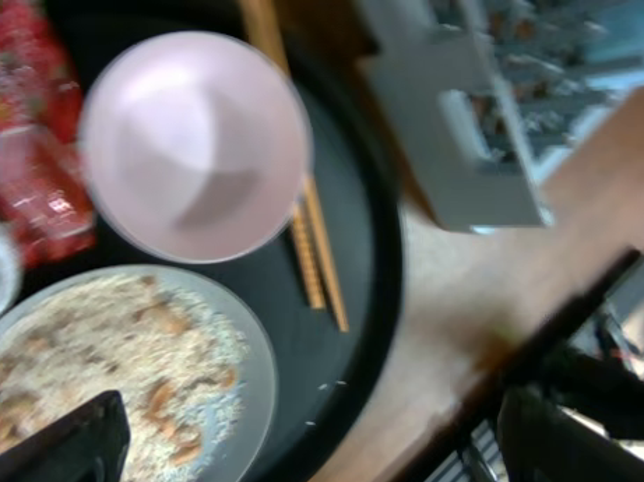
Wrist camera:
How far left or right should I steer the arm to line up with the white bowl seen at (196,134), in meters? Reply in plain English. Lining my fingers up with the white bowl seen at (196,134) takes a sideways move of 0.075 meters left.
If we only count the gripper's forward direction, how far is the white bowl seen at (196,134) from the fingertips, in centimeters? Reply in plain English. Looking down the gripper's axis, the fingertips are behind the white bowl seen at (196,134) by 21.3 centimeters.
